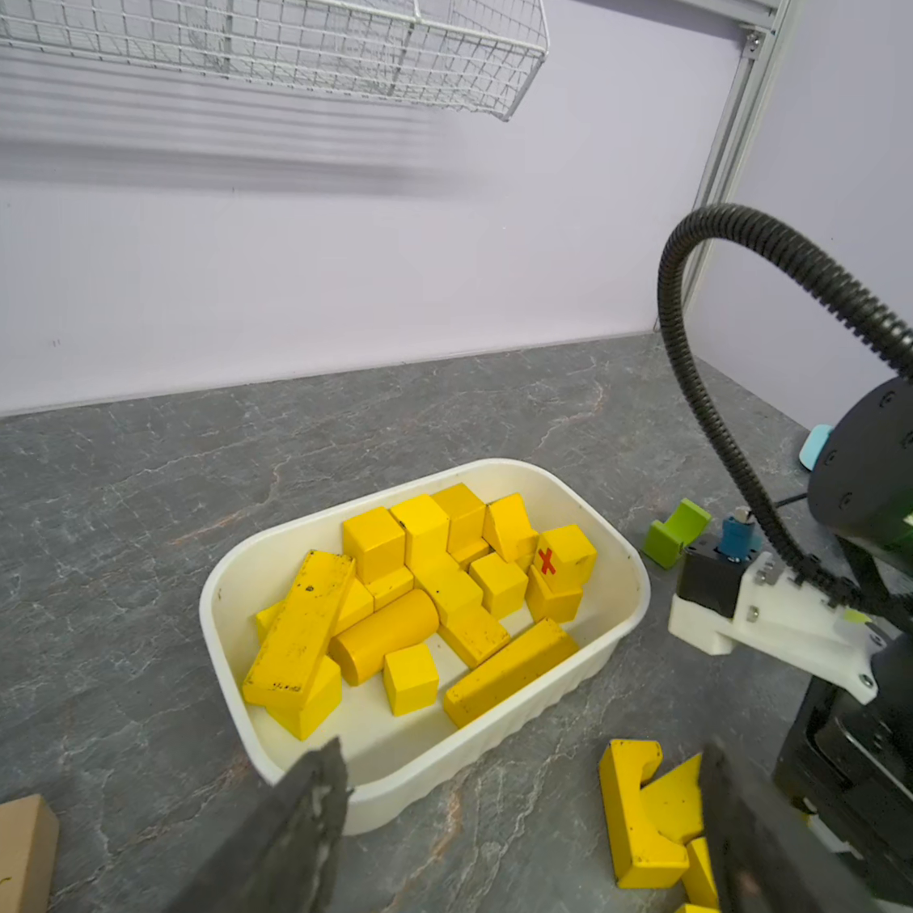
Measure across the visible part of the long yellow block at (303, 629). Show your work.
Physical size ~ 8.9 cm
Edges: (267, 707), (338, 555)
Apparent size = sqrt((338 - 267)**2 + (707 - 555)**2) = 168 px
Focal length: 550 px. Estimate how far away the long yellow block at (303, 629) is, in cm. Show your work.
Depth = focal length * physical size / apparent size = 550 * 8.9 / 168 = 29.1 cm
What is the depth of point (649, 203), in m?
0.782
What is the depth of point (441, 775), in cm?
27.7
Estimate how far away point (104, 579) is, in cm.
35.6
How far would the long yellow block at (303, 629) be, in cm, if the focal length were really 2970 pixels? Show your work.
Depth = focal length * physical size / apparent size = 2970 * 8.9 / 168 = 157.3 cm
